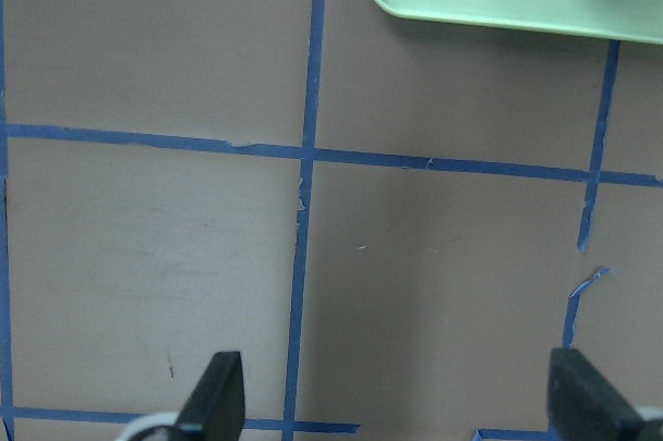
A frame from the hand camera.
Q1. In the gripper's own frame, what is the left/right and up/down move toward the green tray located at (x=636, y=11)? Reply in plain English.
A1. In the gripper's own frame, pointing the fingers straight at the green tray located at (x=636, y=11) calls for a shift of 0.204 metres right and 0.167 metres up.

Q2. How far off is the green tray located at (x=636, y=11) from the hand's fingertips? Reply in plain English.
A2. The gap between the jaw tips and the green tray located at (x=636, y=11) is about 0.393 metres.

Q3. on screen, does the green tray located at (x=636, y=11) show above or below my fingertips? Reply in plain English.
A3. The green tray located at (x=636, y=11) appears above the fingertips in the photo.

